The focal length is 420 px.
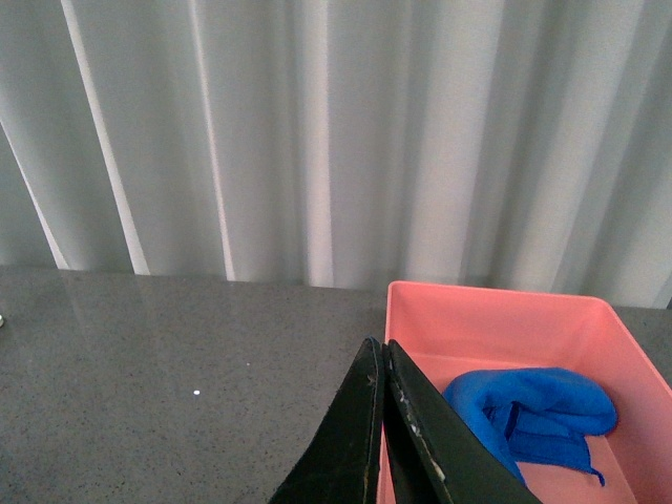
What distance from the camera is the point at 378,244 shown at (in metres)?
0.648

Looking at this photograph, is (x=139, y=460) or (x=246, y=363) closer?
(x=139, y=460)

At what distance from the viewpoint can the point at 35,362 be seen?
1.729 ft

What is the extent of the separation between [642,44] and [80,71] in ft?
2.263

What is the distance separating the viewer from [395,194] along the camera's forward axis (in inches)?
23.95

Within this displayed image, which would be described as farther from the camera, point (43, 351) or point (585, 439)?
point (43, 351)

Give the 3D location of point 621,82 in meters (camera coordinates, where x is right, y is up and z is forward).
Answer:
(0.331, 0.203, 0.481)

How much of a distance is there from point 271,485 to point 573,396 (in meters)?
0.295

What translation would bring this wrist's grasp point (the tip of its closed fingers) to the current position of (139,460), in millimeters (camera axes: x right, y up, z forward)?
(-202, -178, 307)

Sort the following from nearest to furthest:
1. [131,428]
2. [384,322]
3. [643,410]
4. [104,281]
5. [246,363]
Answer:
[643,410], [131,428], [246,363], [384,322], [104,281]

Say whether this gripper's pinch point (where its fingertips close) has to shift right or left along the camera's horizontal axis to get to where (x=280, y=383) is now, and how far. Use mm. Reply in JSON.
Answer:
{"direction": "left", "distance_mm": 73}

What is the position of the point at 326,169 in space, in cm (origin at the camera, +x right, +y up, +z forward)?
(-1.4, 12.0, 57.5)

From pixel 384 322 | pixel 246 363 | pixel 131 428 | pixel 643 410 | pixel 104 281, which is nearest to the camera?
pixel 643 410

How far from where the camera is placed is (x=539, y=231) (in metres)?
0.591

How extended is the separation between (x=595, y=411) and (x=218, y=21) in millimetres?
588

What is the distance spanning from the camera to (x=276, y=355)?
534 millimetres

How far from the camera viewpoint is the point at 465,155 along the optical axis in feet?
1.803

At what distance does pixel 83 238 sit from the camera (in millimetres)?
697

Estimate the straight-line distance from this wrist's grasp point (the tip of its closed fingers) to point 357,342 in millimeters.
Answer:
465

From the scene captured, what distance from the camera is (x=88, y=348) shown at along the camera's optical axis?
1.807 feet

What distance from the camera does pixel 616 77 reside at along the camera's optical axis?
18.57 inches

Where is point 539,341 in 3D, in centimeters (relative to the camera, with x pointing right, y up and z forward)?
(24.8, -10.4, 50.8)

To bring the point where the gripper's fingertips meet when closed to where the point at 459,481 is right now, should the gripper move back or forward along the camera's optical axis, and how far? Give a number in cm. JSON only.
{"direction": "back", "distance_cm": 4.1}

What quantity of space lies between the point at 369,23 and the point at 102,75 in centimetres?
34.4

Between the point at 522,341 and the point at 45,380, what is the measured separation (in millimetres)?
582

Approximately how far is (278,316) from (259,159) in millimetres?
229

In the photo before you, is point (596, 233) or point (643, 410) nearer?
point (643, 410)
